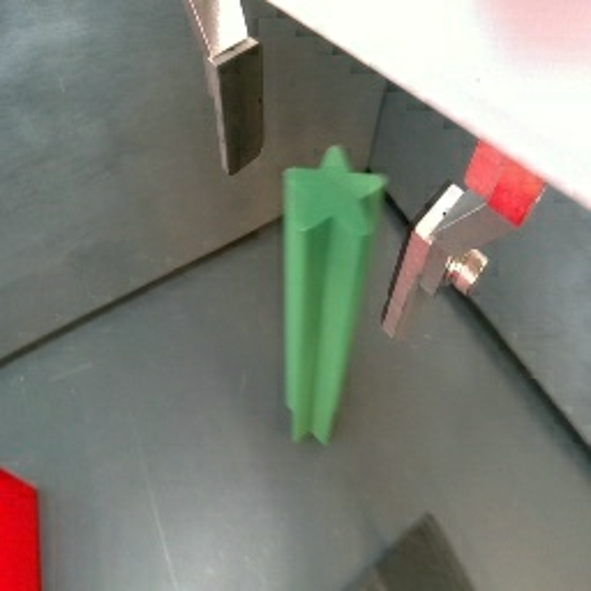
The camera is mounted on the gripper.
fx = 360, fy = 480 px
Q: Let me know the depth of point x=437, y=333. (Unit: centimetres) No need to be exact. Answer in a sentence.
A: Looking through the camera, point x=437, y=333 is about 27 centimetres away.
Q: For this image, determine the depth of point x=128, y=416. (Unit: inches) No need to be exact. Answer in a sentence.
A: Point x=128, y=416 appears at a camera distance of 10 inches.
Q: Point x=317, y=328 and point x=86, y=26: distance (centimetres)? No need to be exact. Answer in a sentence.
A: From point x=317, y=328 to point x=86, y=26 it is 23 centimetres.
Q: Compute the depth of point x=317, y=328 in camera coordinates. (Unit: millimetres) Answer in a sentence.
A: In this image, the depth of point x=317, y=328 is roughly 160 millimetres.
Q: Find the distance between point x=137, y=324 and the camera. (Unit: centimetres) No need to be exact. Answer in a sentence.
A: Point x=137, y=324 is at a depth of 28 centimetres.
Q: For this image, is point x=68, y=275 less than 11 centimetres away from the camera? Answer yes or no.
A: No.
